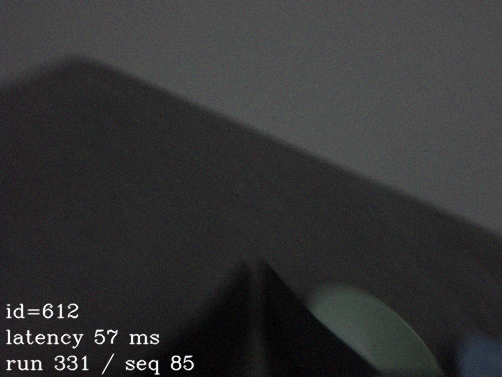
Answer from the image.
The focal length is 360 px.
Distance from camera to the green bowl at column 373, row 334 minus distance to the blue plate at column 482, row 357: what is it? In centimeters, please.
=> -8.1
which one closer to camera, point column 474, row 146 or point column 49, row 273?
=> point column 49, row 273
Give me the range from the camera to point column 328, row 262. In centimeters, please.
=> 48.4
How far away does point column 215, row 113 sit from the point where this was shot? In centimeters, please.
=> 74.3
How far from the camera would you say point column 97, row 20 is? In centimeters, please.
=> 64.8
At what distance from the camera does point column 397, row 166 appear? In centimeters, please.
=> 81.2
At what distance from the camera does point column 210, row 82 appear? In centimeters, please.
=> 71.1
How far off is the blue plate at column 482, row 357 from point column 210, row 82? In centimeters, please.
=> 62.4
